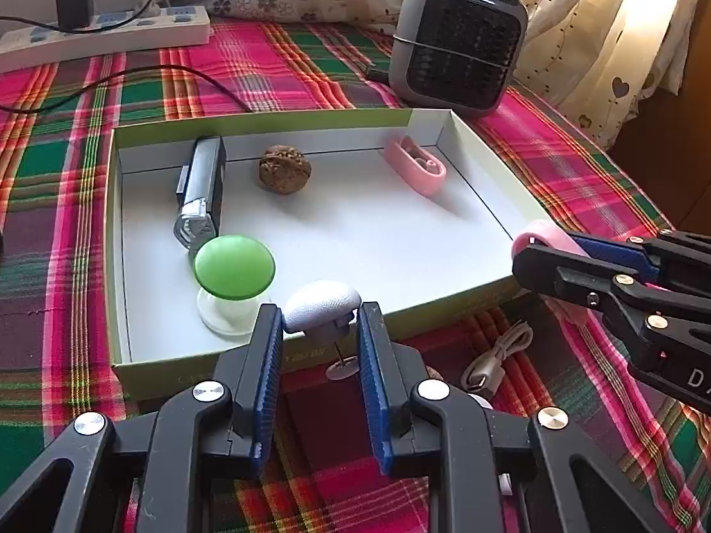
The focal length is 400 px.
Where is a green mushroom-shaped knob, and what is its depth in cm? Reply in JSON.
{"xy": [232, 267], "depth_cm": 15.5}
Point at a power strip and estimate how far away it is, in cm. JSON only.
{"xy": [106, 36], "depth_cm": 33.8}
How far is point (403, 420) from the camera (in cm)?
7.2
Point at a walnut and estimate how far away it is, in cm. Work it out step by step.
Pixel: (286, 169)
Opposite edges: (262, 156), (306, 184)
Size in pixels = sqrt((306 - 262)^2 + (184 - 156)^2) = 52 px
Real size ≈ 3.0 cm
Distance from the camera = focal length * real size / size in pixels = 400 * 3.0 / 52 = 23.1 cm
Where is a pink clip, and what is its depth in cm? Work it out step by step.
Pixel: (417, 166)
Opposite edges: (388, 141), (441, 188)
Size in pixels = sqrt((441 - 388)^2 + (188 - 141)^2) = 71 px
Real size ≈ 4.9 cm
Distance from the camera = focal length * real size / size in pixels = 400 * 4.9 / 71 = 27.6 cm
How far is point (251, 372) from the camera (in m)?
0.09
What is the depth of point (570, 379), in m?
0.17
